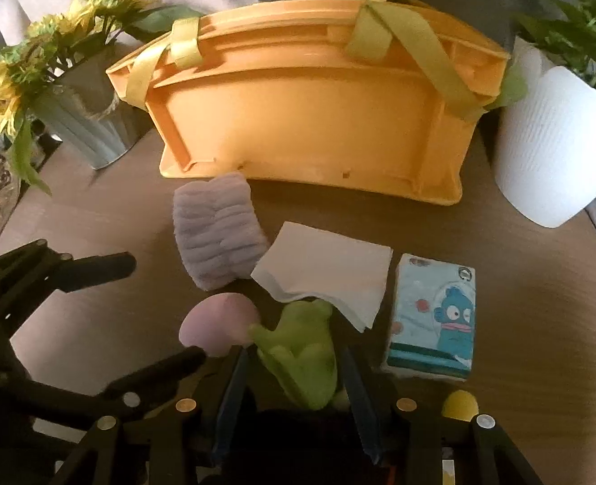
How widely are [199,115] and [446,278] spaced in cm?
21.8

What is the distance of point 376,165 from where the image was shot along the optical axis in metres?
0.210

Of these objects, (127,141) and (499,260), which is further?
(127,141)

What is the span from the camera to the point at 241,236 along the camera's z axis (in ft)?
0.558

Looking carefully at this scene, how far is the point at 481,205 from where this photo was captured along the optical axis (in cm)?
21.2

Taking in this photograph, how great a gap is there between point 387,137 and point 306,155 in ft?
0.223

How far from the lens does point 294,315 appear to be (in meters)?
0.140

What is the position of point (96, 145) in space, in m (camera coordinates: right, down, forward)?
(-0.273, -0.144, 0.291)

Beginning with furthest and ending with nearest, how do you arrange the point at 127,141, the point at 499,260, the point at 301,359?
1. the point at 127,141
2. the point at 499,260
3. the point at 301,359

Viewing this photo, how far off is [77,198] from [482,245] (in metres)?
0.478

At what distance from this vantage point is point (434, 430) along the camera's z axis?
5.6 centimetres

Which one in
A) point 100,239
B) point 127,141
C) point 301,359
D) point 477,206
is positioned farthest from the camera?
point 127,141

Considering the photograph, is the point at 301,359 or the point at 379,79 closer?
the point at 301,359

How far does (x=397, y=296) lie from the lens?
0.150 m

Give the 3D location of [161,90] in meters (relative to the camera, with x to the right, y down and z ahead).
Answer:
(-0.105, -0.125, 0.177)

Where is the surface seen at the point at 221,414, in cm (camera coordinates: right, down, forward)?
(-2.2, 4.9, 6.7)

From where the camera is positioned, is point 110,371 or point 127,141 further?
point 127,141

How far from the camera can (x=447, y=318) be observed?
135 millimetres

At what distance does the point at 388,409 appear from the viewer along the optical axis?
0.068 meters

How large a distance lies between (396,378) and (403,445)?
0.096 metres

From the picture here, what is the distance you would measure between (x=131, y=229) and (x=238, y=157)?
5.01 inches

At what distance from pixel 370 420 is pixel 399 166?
187 mm

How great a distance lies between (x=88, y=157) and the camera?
0.304 m
